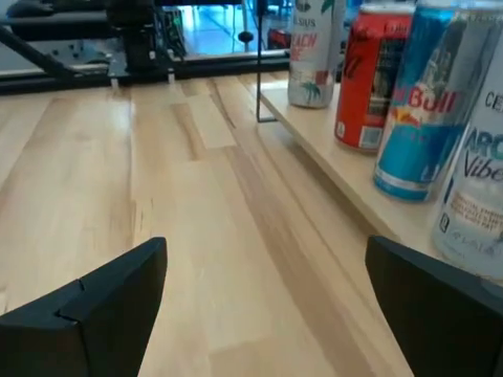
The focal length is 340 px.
Q: Measure the gap from the fingertips to the red can at (381, 26). (Unit: centimeters)
A: 23.8
